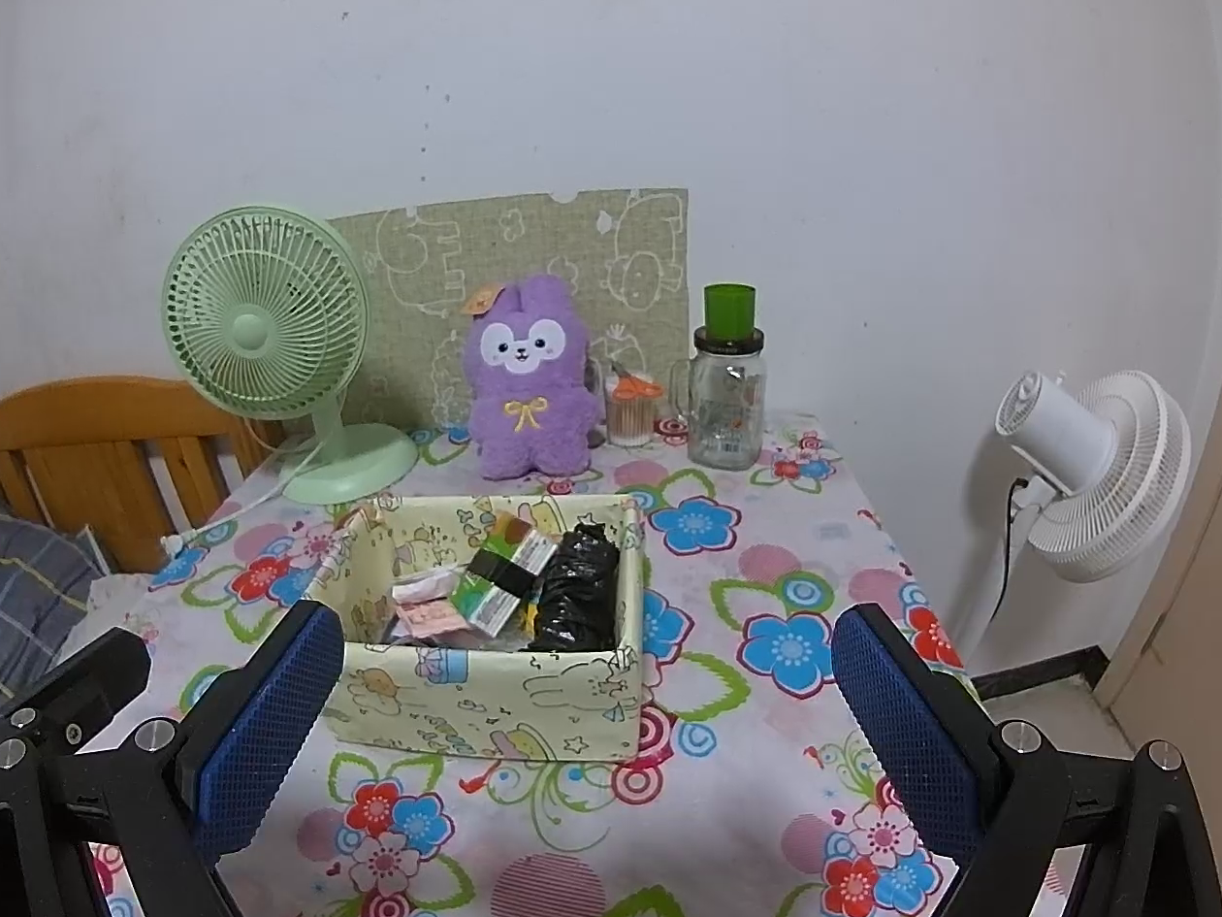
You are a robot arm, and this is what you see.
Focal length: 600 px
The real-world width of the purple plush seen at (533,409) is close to 12.2 cm.
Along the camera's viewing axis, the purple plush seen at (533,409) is 61.3 cm out.
